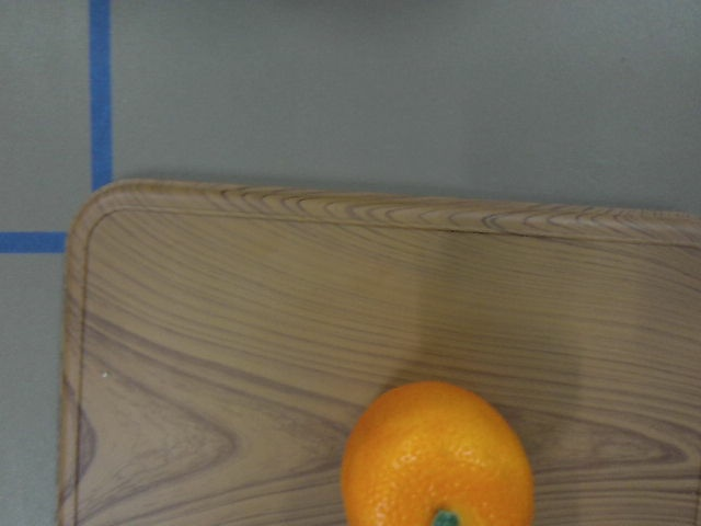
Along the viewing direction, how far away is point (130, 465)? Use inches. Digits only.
9.2

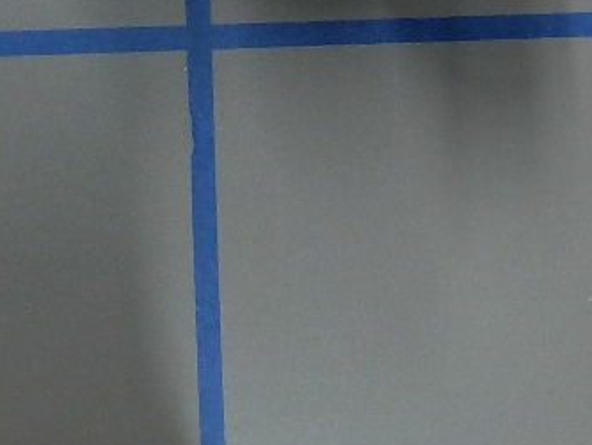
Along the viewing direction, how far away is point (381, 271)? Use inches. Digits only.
13.2

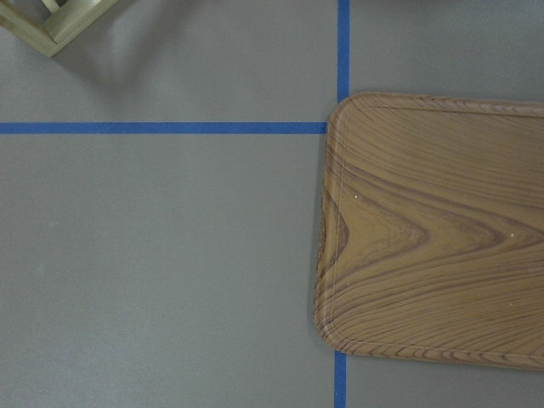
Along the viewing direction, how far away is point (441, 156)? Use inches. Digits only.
12.6

